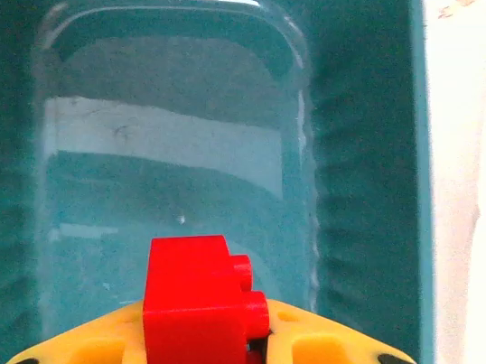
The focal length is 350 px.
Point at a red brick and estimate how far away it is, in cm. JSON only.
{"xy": [197, 316], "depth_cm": 6.6}
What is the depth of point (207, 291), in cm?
7.2
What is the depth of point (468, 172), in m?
0.194
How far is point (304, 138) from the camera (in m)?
0.178
